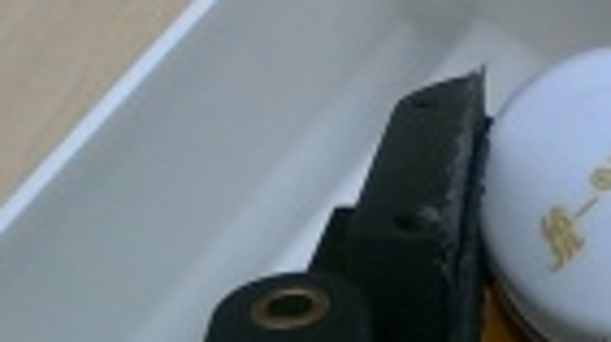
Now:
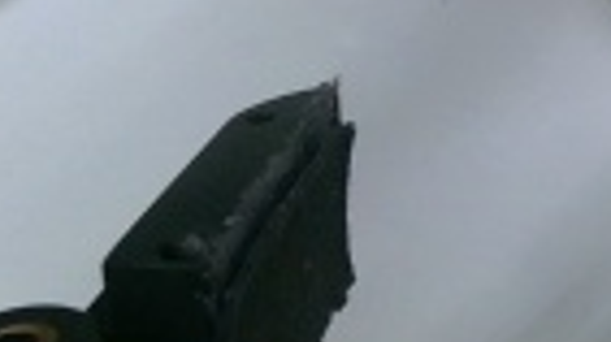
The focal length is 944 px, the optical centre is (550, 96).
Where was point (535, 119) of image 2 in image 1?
out of view
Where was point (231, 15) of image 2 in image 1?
out of view
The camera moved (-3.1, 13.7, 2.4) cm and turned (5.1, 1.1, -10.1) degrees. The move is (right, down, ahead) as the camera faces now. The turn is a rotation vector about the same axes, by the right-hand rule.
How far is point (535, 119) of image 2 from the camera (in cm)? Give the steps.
In image 1: out of view, so can't triangulate
Depth: about 22.2 cm
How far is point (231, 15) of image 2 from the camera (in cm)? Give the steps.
In image 1: out of view, so can't triangulate
Depth: about 23.3 cm
